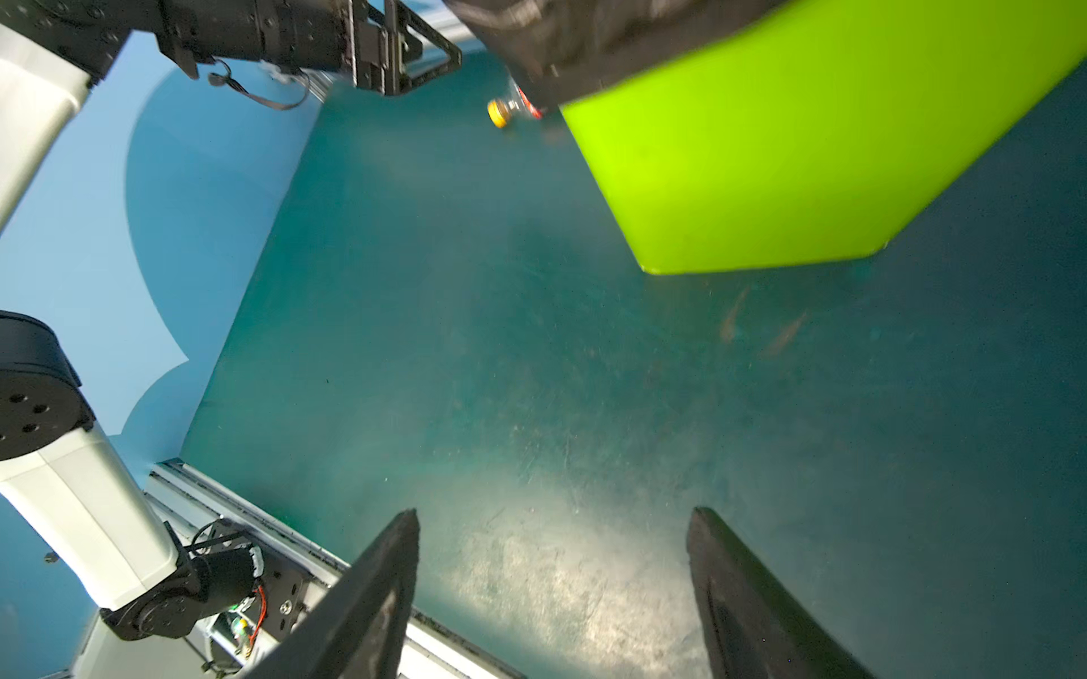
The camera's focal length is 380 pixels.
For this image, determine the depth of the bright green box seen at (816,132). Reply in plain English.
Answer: About 21.0 centimetres.
